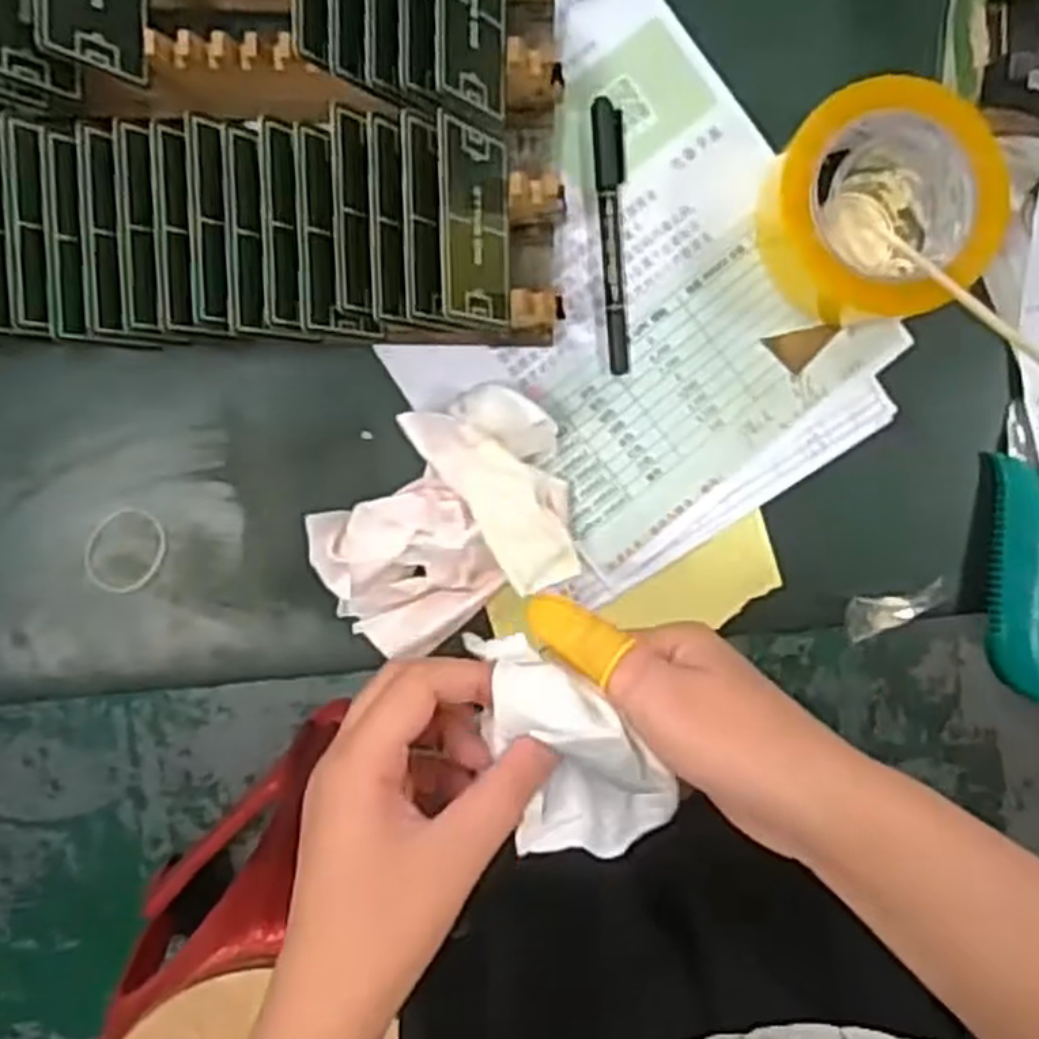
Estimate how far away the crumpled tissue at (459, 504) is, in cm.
49.9
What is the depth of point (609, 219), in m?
0.511
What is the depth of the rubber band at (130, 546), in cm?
51.5
